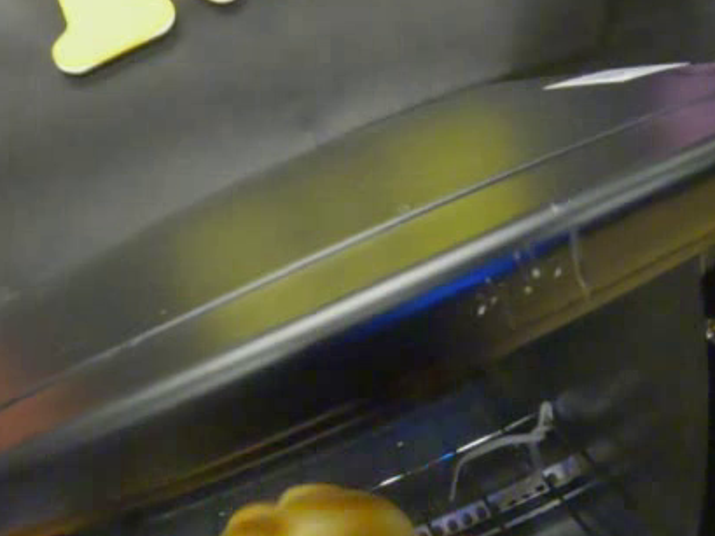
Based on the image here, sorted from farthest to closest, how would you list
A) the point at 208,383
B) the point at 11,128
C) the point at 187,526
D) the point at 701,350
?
1. the point at 11,128
2. the point at 187,526
3. the point at 701,350
4. the point at 208,383

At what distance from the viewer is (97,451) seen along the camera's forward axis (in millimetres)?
52

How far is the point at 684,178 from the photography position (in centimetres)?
5.8

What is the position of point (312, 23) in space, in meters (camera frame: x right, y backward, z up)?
(-0.032, -0.443, 0.239)

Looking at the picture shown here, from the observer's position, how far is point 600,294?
2.32 inches

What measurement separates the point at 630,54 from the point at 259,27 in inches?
14.16

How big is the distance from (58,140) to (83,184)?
0.164ft

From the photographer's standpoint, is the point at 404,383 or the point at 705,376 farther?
the point at 705,376

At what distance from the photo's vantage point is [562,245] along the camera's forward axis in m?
0.057

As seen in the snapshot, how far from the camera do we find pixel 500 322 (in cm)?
5.7

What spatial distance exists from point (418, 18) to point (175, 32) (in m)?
0.204

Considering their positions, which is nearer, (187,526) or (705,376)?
(705,376)

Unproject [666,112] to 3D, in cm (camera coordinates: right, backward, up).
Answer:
(4.9, -7.9, 3.0)

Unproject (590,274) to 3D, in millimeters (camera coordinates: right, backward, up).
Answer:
(25, -58, 0)

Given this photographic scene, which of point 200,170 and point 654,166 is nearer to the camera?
point 654,166

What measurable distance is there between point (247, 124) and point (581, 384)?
1.150 ft

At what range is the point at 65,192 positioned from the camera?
415mm

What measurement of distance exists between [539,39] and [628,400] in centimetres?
44.7

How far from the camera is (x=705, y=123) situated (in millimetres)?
66

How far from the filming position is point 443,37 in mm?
459

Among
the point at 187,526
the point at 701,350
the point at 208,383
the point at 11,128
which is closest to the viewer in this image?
the point at 208,383

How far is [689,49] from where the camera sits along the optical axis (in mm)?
519

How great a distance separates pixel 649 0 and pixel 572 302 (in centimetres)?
64.1
